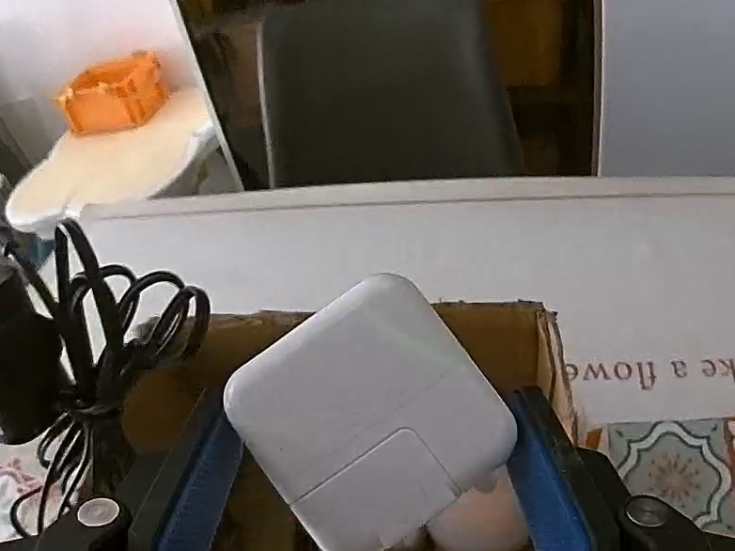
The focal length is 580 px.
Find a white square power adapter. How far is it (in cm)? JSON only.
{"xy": [370, 417], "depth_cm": 9.5}
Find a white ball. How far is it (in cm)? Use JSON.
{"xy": [485, 527], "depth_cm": 30.3}
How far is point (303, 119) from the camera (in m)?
0.917
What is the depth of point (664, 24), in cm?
84.1
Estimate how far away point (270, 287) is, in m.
0.554
